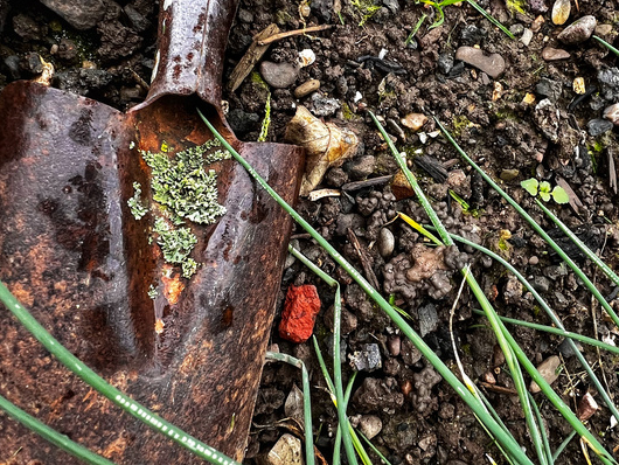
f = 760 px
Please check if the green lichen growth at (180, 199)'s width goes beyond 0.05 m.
no

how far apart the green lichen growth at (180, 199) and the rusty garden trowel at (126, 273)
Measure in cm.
2.4 cm

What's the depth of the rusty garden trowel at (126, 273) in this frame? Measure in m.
0.199 m

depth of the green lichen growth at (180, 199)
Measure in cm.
20.5 cm

